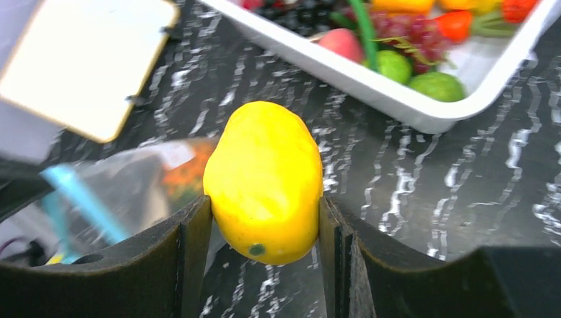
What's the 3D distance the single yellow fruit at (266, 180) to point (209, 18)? 57.0 cm or so.
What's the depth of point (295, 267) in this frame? Estimated at 43.9 cm.
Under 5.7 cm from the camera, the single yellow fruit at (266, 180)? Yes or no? no
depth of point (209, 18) Point (209, 18) sits about 61.3 cm away.
